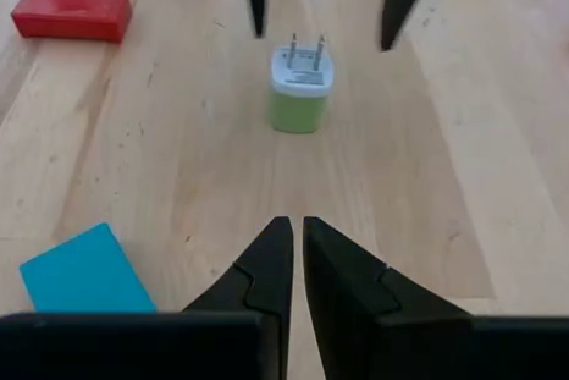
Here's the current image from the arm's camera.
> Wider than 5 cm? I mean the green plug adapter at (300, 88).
No
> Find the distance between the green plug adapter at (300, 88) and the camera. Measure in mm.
189 mm
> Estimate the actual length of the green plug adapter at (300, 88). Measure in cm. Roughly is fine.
5 cm
